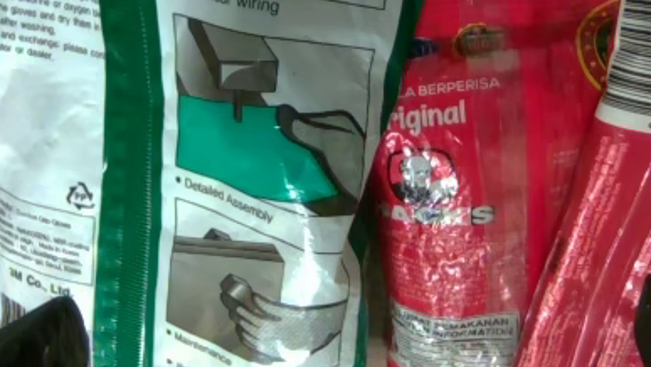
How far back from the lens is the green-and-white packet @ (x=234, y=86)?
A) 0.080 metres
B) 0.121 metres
B)
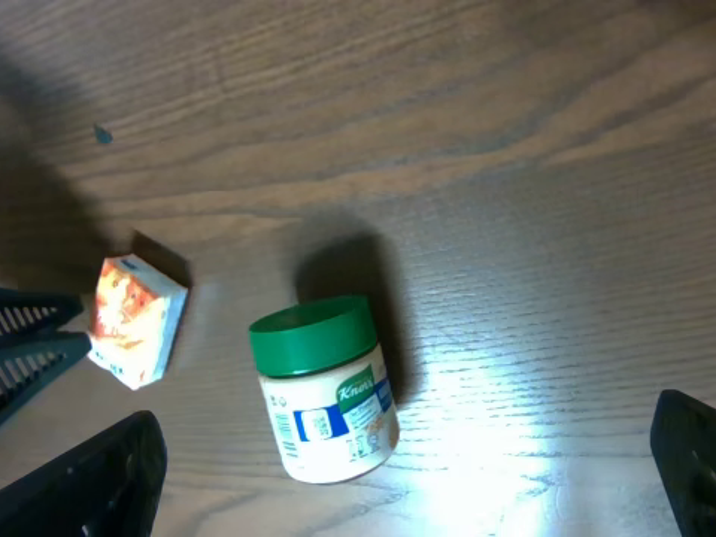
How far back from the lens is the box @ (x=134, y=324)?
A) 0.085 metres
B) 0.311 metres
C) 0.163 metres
B)
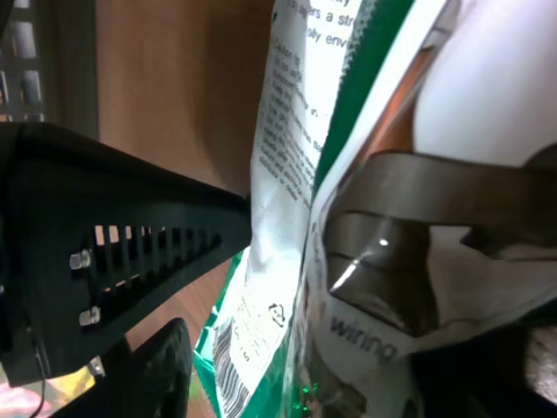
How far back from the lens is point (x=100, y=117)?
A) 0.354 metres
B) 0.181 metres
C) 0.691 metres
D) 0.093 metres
A)
